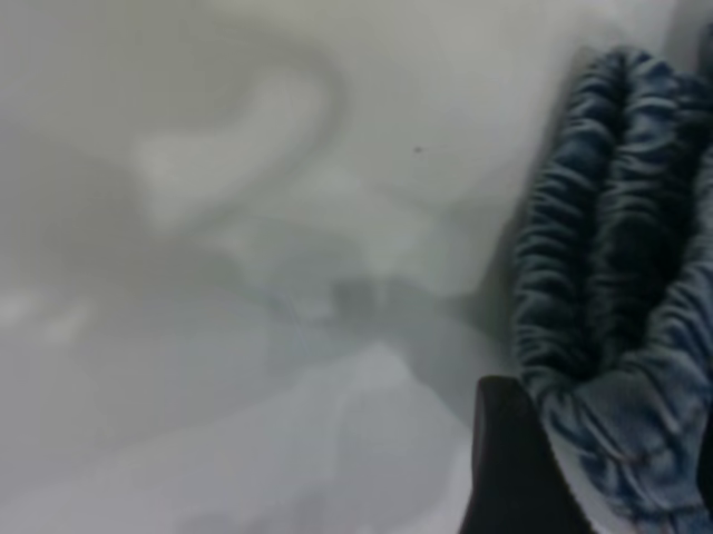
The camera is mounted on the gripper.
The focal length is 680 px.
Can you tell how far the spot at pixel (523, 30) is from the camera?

16.5 centimetres

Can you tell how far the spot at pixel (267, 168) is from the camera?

13.5 centimetres

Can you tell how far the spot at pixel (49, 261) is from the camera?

11.5 centimetres

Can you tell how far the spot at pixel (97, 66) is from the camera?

11.7 centimetres

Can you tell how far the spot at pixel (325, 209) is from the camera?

14.2 centimetres

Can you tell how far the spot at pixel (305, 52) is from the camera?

13.6 centimetres

